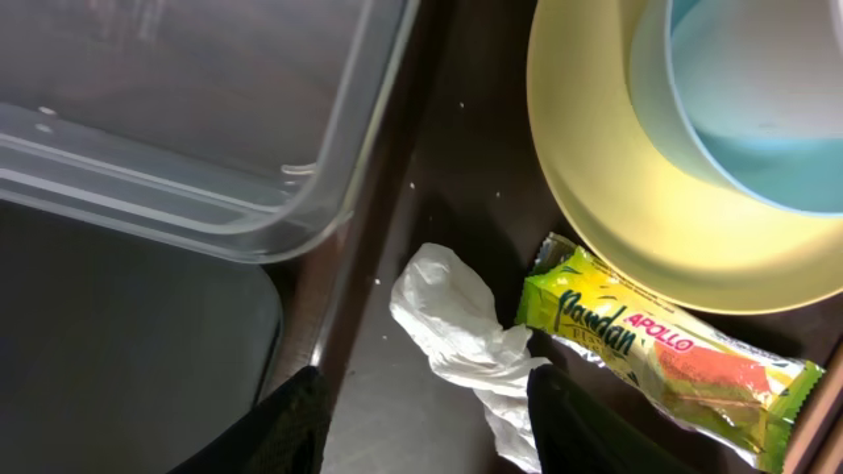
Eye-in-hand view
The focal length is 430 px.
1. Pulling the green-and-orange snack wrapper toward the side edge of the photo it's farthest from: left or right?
Left
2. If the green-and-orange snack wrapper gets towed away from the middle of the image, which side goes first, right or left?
Right
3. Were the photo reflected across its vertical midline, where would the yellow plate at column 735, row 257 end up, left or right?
Left
